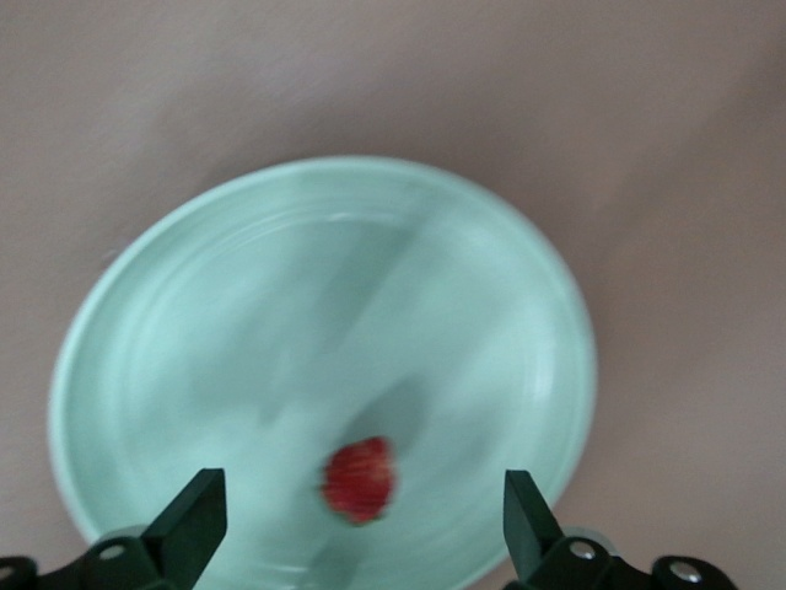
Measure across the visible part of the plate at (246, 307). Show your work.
True size: about 19.5 cm
Edges: (54, 373), (595, 373)
Size in the image = 595 - 54 = 541 px
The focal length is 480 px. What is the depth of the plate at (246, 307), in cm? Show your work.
Depth = focal length * true size / size in the image = 480 * 19.5 / 541 = 17.3 cm
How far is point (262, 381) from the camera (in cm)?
18.6
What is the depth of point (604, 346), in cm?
22.0
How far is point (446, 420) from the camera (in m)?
0.21
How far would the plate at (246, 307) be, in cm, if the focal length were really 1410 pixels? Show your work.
Depth = focal length * true size / size in the image = 1410 * 19.5 / 541 = 50.8 cm
